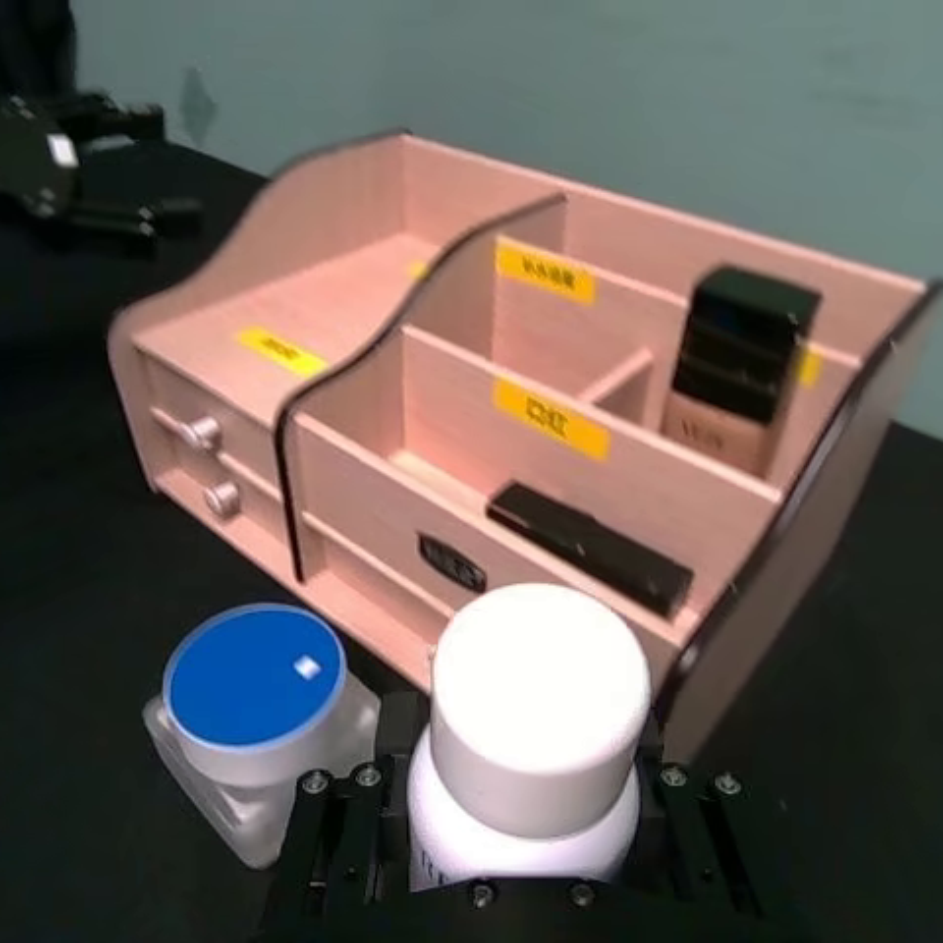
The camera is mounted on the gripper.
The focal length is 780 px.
<question>check: width of the white cap at (539,668) < 8 cm?</question>
<answer>yep</answer>
<question>Width of the blue lid please.</question>
<answer>5 cm</answer>
<question>please estimate depth for the white cap at (539,668)</question>
<answer>12 cm</answer>
<question>Say how far the white cap at (539,668) is from the blue lid at (256,672).</question>
<answer>14 cm</answer>
